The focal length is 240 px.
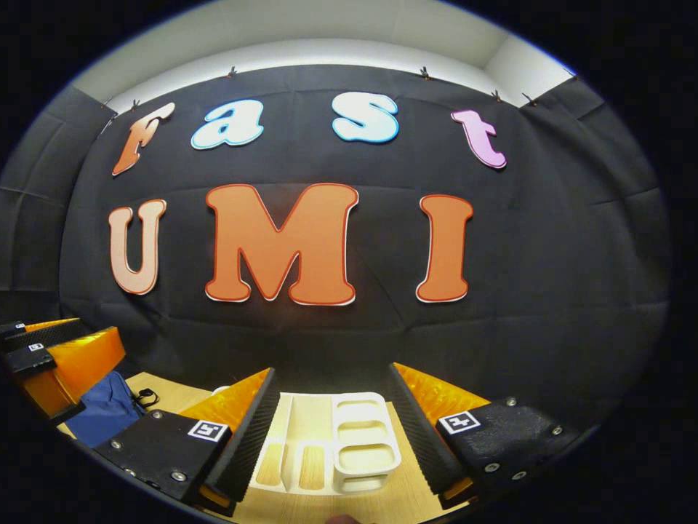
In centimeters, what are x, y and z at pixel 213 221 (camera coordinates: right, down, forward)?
(-31.3, -11.0, 46.7)

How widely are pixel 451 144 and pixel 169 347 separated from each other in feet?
3.51

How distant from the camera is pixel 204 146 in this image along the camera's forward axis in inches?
18.53

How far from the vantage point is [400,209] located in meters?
0.51

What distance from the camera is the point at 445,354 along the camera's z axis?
1.839 ft

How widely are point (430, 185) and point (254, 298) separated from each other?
0.52 m

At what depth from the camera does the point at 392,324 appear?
20.92 inches

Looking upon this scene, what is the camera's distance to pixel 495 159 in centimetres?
55.2

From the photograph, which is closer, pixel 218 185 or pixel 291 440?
pixel 291 440

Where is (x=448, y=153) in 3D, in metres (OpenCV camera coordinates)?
(0.281, -0.335, 0.534)

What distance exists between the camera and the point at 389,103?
527 mm

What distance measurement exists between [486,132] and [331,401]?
0.95 metres

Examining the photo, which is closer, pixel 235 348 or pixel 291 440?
pixel 291 440

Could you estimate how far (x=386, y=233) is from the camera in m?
0.51

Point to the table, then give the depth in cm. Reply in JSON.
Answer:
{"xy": [177, 389], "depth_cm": 49.7}

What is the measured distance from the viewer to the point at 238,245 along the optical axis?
474 millimetres

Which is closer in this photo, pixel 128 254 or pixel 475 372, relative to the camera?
pixel 128 254

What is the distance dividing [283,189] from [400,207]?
268 millimetres
